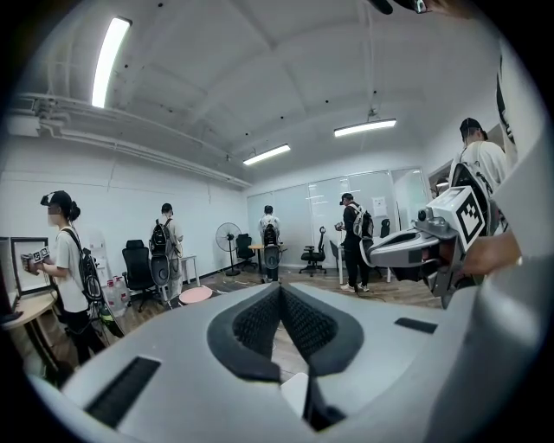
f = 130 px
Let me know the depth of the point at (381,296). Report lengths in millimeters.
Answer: Depth: 1473 millimeters.
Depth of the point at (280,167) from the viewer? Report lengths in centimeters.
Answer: Close to 372 centimeters.
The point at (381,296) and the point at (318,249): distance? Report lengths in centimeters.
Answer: They're about 170 centimeters apart.
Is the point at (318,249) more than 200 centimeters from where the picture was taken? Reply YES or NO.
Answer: YES.
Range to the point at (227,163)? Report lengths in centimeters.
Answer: The depth is 366 centimeters.
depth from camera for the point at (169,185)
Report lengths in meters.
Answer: I'd say 2.38 meters.
